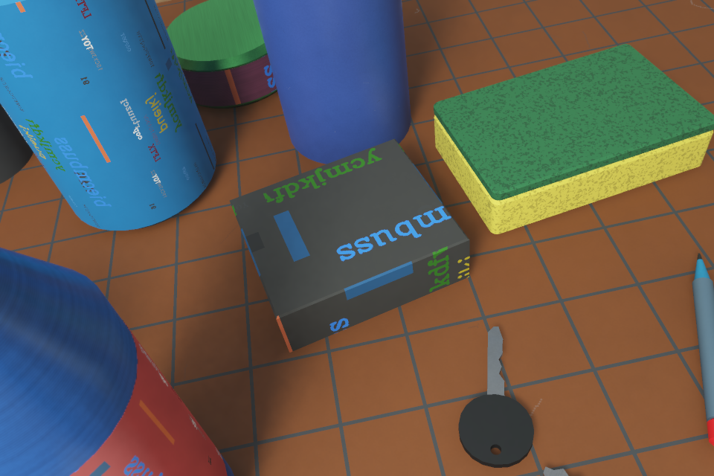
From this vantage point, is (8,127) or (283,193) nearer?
(283,193)

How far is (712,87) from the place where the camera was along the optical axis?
0.351 meters

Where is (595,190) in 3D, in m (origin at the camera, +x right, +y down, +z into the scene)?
(0.113, -0.023, 0.299)

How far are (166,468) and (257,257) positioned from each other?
0.114 meters

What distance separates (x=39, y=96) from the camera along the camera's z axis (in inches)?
10.41

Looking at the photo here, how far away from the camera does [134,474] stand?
0.164 m

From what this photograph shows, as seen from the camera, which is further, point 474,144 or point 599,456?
point 474,144

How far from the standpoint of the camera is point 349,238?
0.276 m

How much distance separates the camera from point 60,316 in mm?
140

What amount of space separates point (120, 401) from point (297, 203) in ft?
0.510

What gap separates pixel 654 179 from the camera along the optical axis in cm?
30.8

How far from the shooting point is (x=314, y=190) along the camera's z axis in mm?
299

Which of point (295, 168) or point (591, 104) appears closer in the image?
point (591, 104)

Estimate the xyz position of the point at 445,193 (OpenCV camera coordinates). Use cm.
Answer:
(4.5, -2.3, 32.5)

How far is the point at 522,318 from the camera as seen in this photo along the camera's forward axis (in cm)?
27.0

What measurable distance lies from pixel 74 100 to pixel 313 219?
0.114m

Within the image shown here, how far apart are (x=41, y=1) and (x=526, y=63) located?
0.270m
